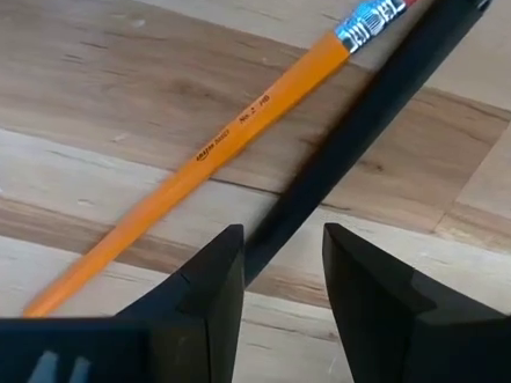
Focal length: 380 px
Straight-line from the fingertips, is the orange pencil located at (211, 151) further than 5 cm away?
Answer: no
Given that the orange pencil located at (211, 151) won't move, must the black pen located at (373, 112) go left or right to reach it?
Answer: left
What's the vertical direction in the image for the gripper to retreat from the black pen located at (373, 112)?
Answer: down
